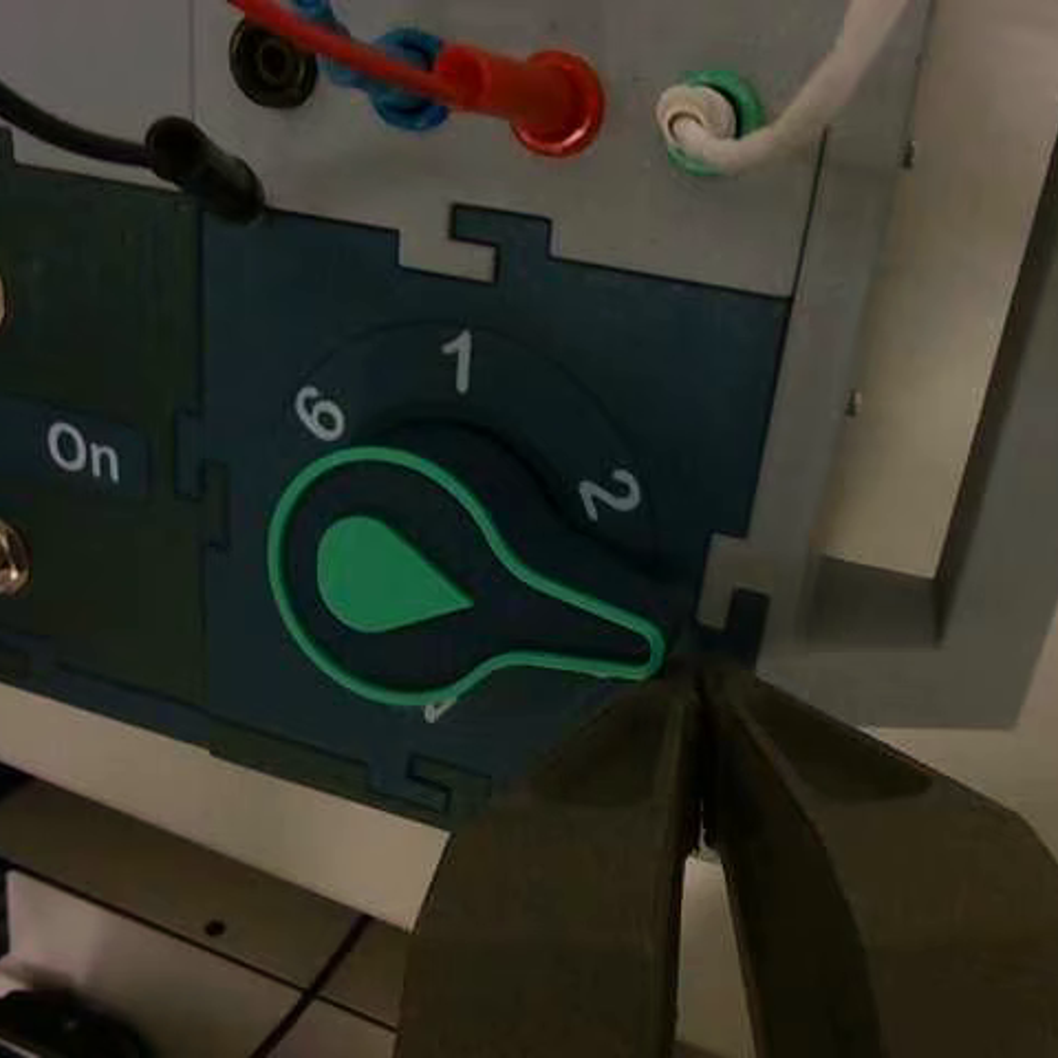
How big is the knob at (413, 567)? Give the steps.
Real size ≈ 5.2 cm
Opposite edges: (273, 587), (598, 542)
Apparent size = sqrt((598 - 273)^2 + (587 - 542)^2) = 328 px
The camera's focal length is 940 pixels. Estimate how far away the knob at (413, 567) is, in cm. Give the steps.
Depth = focal length * real size / apparent size = 940 * 5.2 / 328 = 14.9 cm
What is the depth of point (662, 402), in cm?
14.4
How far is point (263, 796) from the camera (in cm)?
31.1
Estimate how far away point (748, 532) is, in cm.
14.7
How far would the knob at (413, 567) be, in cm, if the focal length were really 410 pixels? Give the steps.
Depth = focal length * real size / apparent size = 410 * 5.2 / 328 = 6.5 cm
